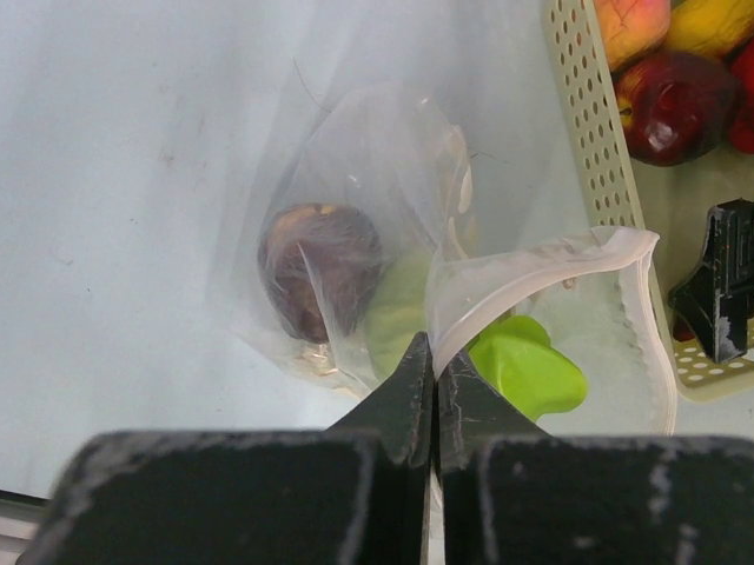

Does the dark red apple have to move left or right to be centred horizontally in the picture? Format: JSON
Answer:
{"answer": "left"}
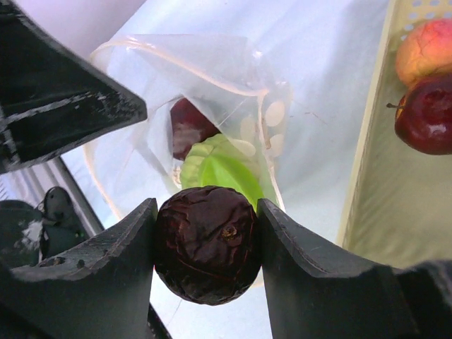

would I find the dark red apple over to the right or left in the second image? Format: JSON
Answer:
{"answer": "right"}
